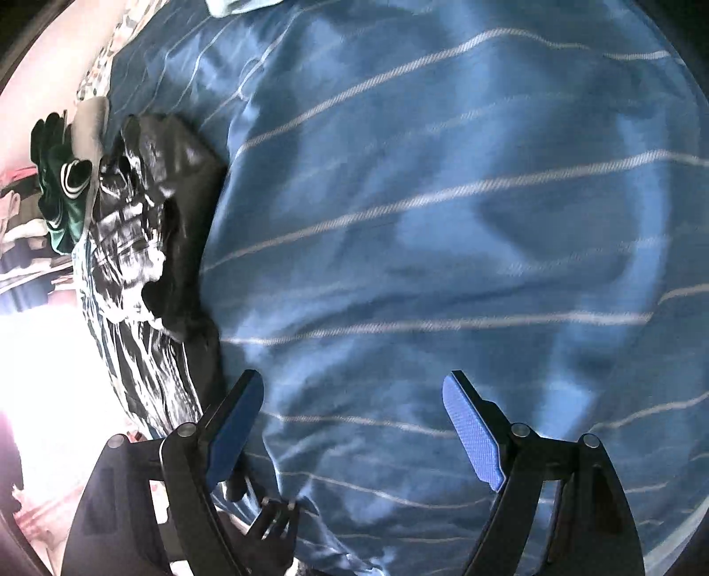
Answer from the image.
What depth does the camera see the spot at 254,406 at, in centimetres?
10 centimetres from the camera.
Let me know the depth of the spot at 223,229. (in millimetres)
Roughly 187 millimetres.
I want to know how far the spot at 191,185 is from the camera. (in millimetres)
186 millimetres.
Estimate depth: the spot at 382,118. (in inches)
It's roughly 5 inches from the lens.
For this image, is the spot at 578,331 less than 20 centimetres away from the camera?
Yep
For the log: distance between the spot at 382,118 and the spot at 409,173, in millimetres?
It comes to 36 millimetres.
